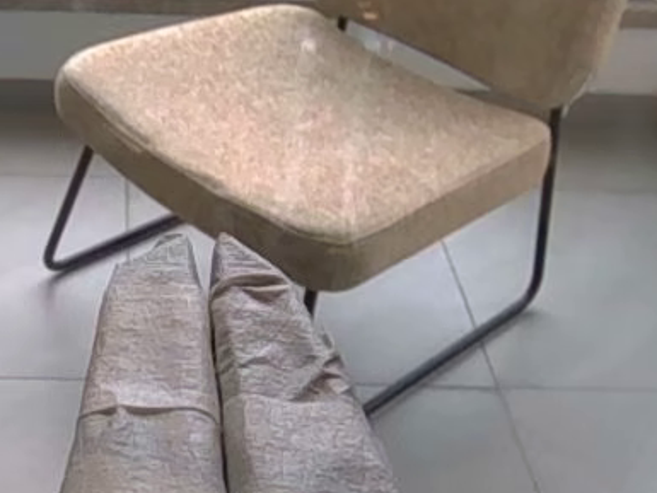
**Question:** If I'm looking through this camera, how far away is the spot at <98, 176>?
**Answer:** approximately 209 centimetres

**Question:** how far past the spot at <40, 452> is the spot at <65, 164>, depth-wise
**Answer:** approximately 54 centimetres

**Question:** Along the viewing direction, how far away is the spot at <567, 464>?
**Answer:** approximately 169 centimetres

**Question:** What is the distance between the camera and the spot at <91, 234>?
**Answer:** approximately 197 centimetres

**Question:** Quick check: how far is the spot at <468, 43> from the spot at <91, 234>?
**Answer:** approximately 71 centimetres

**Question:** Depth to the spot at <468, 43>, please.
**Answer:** approximately 180 centimetres

